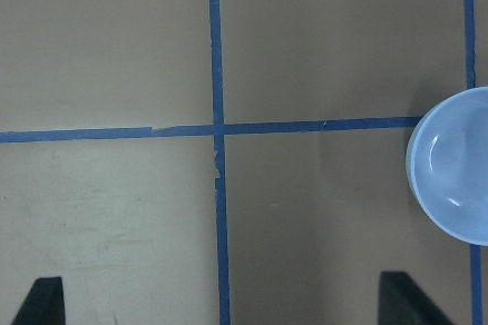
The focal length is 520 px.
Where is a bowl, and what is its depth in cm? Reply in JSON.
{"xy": [468, 160], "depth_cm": 48.7}
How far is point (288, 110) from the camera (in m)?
0.494
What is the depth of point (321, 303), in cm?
49.5
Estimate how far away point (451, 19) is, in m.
0.490
